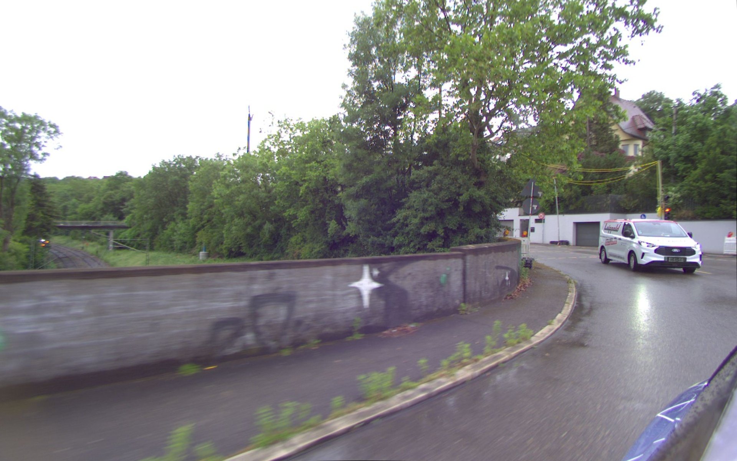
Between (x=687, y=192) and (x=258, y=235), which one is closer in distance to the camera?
(x=687, y=192)

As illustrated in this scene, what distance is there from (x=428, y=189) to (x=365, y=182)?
3347mm

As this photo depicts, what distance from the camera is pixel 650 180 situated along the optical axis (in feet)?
97.4

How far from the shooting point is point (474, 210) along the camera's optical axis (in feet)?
50.2

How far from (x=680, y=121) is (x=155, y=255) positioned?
69813 mm

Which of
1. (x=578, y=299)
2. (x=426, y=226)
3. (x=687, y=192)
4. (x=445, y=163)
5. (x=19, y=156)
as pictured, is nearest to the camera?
(x=578, y=299)

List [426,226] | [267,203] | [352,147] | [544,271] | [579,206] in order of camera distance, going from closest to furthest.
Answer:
1. [544,271]
2. [426,226]
3. [352,147]
4. [579,206]
5. [267,203]

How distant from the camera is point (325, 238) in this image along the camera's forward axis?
93.7 feet

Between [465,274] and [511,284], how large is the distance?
235 cm

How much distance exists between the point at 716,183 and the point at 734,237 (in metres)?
4.21

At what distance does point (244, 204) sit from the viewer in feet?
120

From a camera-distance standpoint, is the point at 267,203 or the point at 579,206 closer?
the point at 579,206

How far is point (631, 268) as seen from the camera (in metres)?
14.4

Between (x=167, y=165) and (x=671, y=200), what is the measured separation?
73393mm

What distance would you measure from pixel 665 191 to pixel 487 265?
25.8 meters

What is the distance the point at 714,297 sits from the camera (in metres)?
8.62

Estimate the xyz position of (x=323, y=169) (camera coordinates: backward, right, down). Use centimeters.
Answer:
(-3001, -316, -424)

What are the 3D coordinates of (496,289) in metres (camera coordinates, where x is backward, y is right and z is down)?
(-7.50, 2.62, 1.19)

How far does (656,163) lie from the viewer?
2983cm

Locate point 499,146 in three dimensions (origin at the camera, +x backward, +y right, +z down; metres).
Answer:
(-17.44, 6.23, -3.51)

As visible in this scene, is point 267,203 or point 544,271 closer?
point 544,271

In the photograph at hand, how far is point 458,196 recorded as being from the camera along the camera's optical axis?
14906 mm

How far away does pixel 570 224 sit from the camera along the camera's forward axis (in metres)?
34.4
